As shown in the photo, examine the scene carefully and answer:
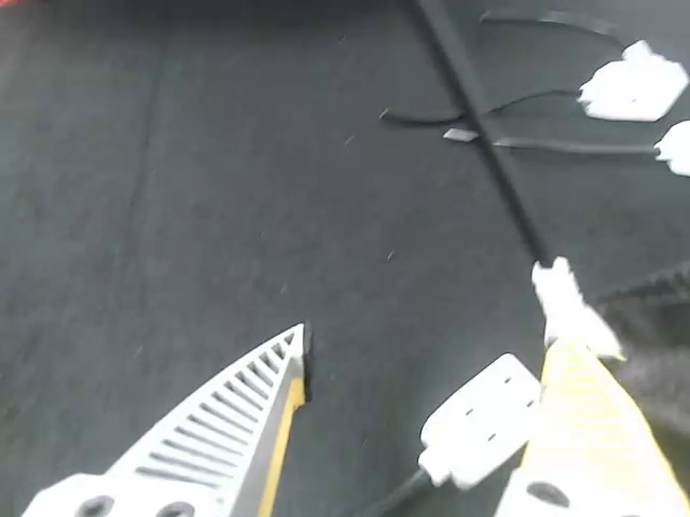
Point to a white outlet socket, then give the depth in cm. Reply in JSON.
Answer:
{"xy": [477, 418], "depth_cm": 20.7}

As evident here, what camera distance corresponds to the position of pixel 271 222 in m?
0.258

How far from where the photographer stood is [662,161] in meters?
0.288

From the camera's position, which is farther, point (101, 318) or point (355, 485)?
point (101, 318)

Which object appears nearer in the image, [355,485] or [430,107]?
[355,485]

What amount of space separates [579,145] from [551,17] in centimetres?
12.3

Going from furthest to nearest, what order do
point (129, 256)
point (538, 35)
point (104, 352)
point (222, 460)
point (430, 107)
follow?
point (538, 35)
point (430, 107)
point (129, 256)
point (104, 352)
point (222, 460)

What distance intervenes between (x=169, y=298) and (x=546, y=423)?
0.186m

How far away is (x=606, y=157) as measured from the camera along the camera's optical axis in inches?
11.36

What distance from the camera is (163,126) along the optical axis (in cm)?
29.1

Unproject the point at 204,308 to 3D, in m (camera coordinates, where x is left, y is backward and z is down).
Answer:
(0.061, -0.232, 0.026)

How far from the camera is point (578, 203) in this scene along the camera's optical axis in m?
0.271

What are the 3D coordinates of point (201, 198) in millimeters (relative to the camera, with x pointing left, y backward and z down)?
(72, -265, -29)

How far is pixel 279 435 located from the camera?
9.8 cm

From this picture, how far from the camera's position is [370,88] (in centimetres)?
31.3

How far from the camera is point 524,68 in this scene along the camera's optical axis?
327 mm

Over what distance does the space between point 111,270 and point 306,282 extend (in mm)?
96

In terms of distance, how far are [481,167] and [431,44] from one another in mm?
110

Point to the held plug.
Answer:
(563, 301)
